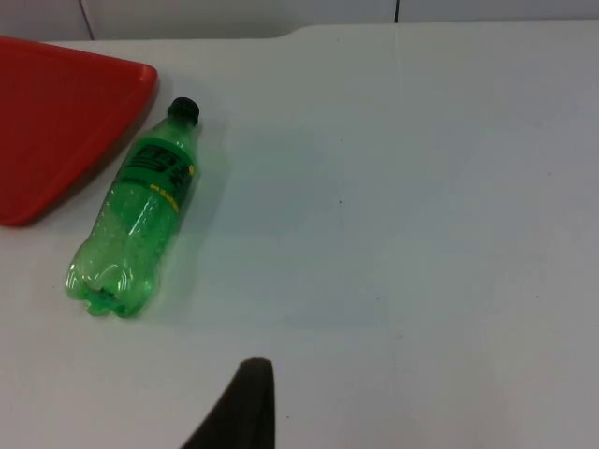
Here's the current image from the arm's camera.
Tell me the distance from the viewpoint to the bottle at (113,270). 44.1 cm
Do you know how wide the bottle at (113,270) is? 6.3 cm
